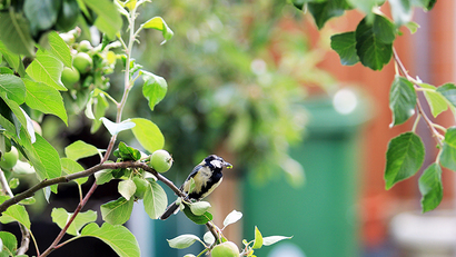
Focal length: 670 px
<question>Checking: how far is the bird from my camera right now (millimetres)?</question>
<answer>924 mm</answer>
<question>camera to the tree branch at (x=80, y=175) distance pls
Measure in millimetres.</question>
<answer>809 mm</answer>
<question>So how far away from us is the brown branch at (x=418, y=104) in this picture (millimetres)?</question>
<answer>898 mm</answer>
